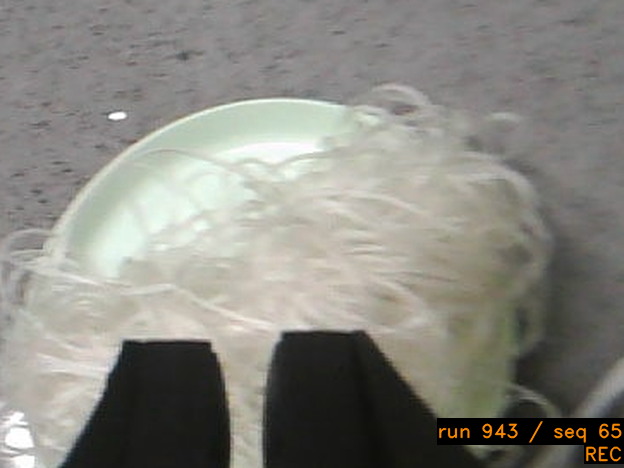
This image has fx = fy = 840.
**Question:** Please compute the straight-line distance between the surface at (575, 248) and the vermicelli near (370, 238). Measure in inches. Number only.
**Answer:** 4.5

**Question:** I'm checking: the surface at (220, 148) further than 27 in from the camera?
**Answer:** no

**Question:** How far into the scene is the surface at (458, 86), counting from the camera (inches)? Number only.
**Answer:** 14.0

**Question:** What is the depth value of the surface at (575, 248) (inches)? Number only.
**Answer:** 13.0

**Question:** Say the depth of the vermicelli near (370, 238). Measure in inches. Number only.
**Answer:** 9.8

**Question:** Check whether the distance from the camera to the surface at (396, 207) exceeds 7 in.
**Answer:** yes

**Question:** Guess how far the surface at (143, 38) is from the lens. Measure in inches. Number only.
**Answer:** 14.9

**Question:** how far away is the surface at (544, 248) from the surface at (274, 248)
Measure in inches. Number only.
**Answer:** 4.7

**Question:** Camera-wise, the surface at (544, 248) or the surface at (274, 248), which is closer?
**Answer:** surface at (274, 248)

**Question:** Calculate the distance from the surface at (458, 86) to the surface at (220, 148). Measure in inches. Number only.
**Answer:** 4.0

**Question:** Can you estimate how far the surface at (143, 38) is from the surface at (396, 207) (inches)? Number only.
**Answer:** 7.1

